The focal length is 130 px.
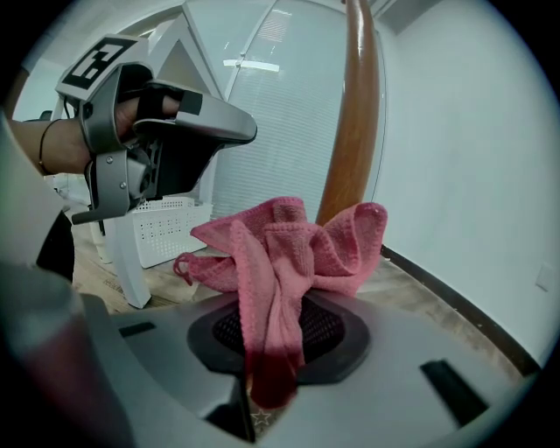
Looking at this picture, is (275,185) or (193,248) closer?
(193,248)

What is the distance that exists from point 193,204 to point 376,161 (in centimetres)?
111.8

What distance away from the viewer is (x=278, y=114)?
56.8 cm

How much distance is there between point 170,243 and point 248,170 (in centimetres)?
48.2

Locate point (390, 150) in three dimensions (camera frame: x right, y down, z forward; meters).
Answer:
(0.755, -0.498, 0.684)

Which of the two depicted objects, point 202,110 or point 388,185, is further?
point 388,185

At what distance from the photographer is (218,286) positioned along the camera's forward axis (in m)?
0.077

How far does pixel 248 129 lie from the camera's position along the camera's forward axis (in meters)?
0.102

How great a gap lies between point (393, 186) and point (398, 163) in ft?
0.553

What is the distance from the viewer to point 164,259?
356mm

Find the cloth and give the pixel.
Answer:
(288, 245)

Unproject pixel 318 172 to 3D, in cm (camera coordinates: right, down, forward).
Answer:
(22.4, -29.8, 73.3)

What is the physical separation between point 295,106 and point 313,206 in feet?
1.927

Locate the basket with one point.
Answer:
[166,228]

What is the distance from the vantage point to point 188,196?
0.566m

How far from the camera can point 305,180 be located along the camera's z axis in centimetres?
73.5

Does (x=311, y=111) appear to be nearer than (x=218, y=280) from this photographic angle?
No

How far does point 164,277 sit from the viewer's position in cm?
30.4

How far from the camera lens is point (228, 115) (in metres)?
0.082

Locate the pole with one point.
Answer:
(355, 115)
